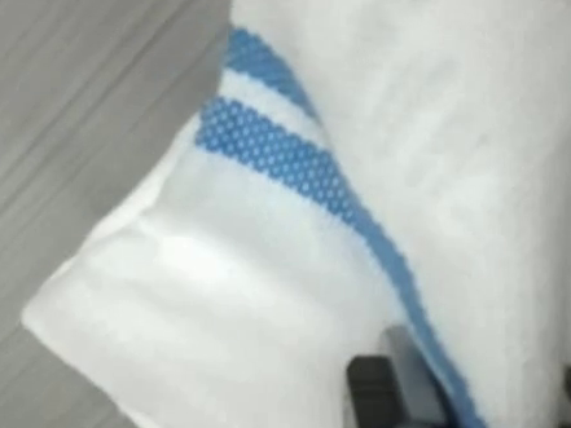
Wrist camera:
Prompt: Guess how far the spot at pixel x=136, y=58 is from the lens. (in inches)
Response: 8.1 inches

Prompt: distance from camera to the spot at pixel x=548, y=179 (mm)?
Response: 131 millimeters

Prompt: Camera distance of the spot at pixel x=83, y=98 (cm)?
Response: 21.1 centimeters

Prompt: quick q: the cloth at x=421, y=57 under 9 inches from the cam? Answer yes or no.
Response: Yes

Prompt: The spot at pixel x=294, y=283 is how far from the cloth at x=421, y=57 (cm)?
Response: 6.0 centimeters

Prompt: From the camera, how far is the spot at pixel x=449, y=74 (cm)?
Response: 13.1 centimeters

